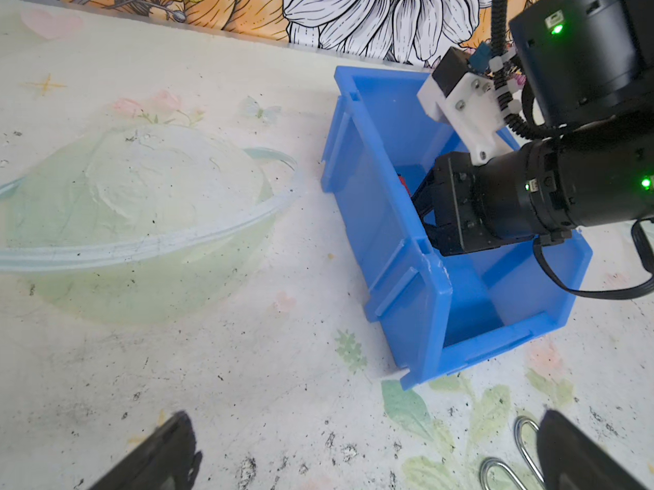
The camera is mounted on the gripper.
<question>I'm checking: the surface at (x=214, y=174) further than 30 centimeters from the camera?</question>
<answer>yep</answer>
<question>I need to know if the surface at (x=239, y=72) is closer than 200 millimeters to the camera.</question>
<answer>nope</answer>
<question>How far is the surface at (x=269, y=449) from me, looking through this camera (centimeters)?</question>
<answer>The surface at (x=269, y=449) sits about 24.9 centimeters away.</answer>
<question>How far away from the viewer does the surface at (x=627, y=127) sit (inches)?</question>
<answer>Close to 6.3 inches.</answer>
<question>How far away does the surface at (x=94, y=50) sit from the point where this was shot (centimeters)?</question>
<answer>Its depth is about 40.4 centimeters.</answer>
